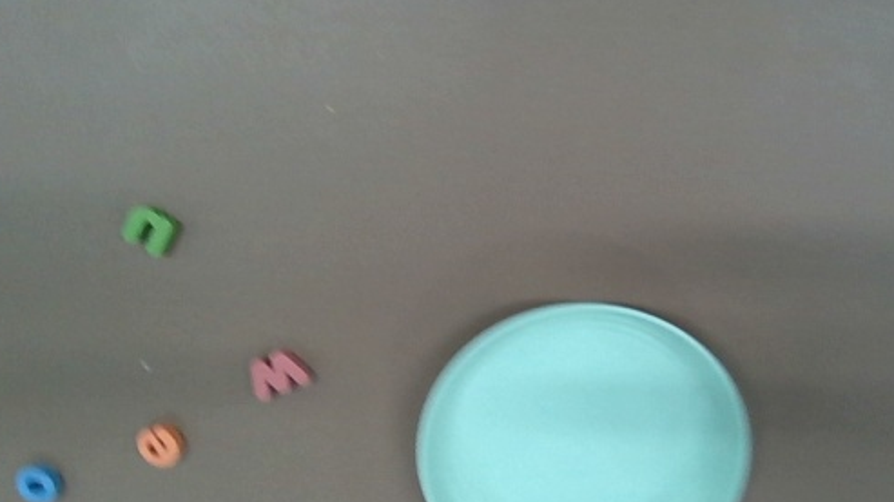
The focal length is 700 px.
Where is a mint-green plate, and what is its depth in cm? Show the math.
Location: (583, 450)
Opposite edges: (417, 449), (749, 449)
Size in pixels = 749 − 417 = 332 px
Physical size ≈ 19.9 cm
Depth = focal length × physical size ÷ size in pixels = 700 × 19.9 ÷ 332 = 42.0 cm
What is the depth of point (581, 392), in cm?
42.7
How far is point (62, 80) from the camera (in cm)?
37.5
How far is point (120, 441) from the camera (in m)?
0.446
